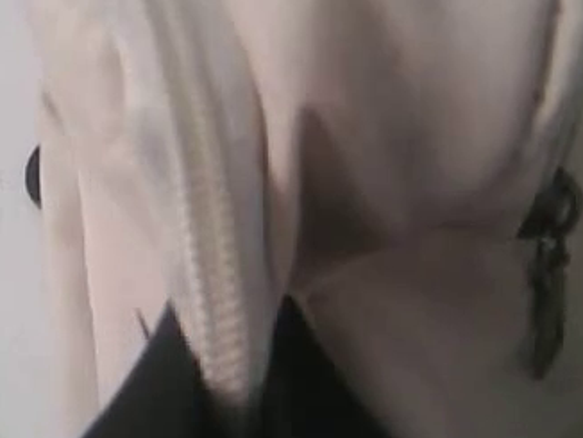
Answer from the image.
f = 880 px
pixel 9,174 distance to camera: 11.3 in
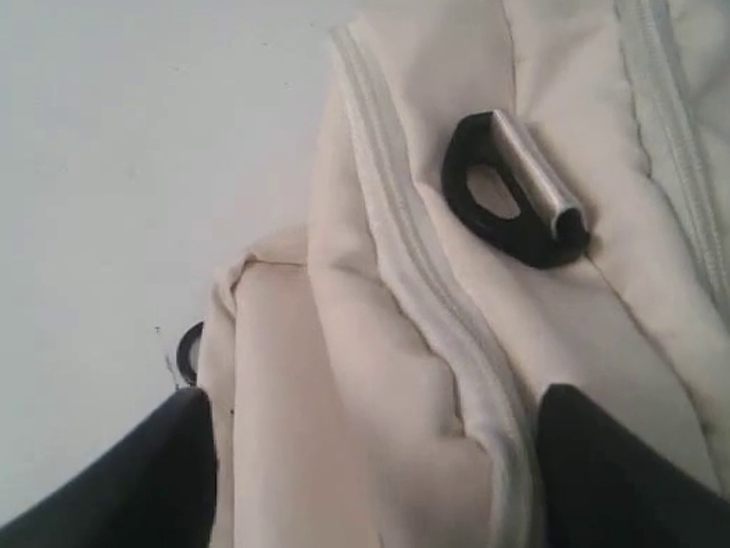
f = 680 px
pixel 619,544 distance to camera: 3.4 in
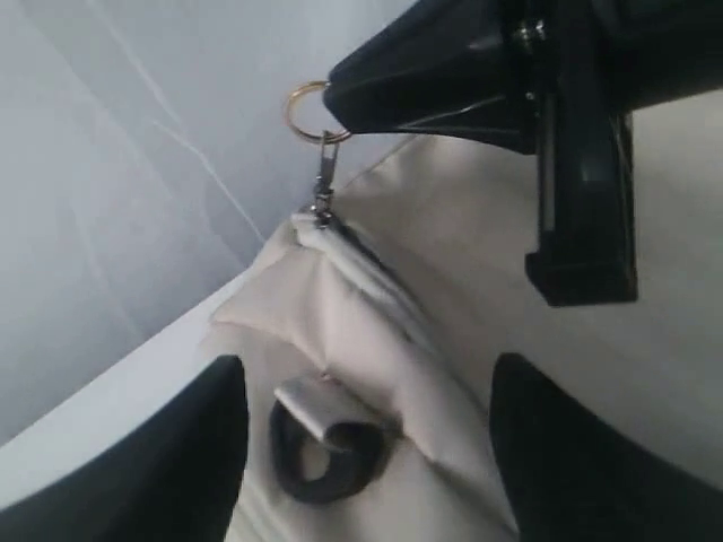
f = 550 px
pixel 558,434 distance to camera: 3.3 in
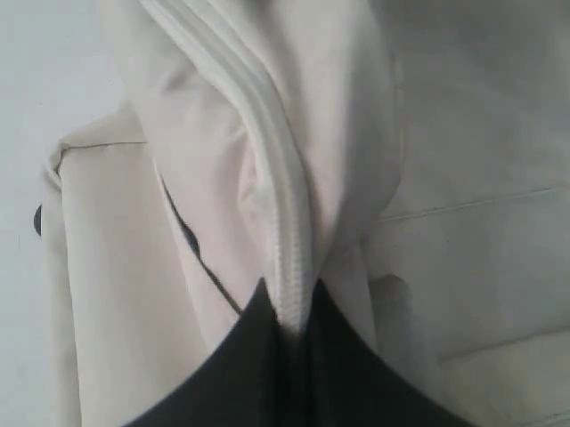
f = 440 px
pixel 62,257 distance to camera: 9.8 in
